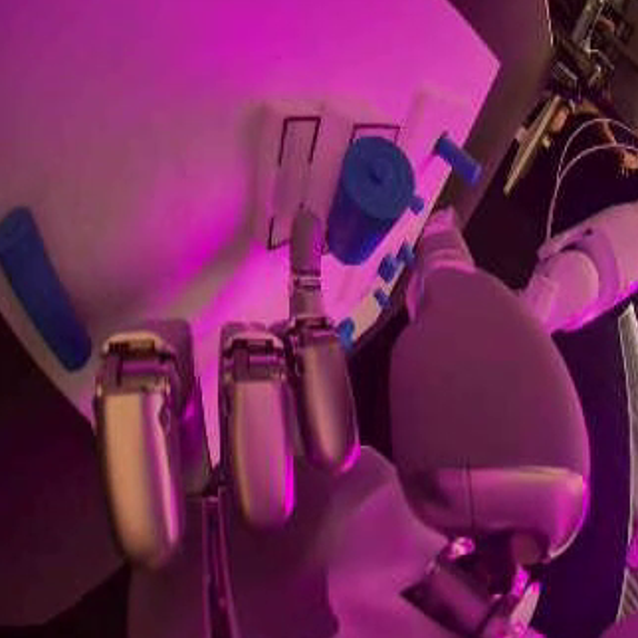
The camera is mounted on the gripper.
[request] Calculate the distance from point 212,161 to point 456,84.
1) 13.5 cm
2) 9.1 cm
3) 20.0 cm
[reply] 3
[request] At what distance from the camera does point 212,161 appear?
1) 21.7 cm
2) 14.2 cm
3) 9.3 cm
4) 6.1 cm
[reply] 3
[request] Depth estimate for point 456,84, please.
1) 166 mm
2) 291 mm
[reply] 1
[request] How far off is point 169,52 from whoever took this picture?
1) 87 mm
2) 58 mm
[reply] 2
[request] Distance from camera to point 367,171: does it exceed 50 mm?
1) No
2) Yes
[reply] 2
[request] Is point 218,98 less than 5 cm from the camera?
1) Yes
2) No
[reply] 2
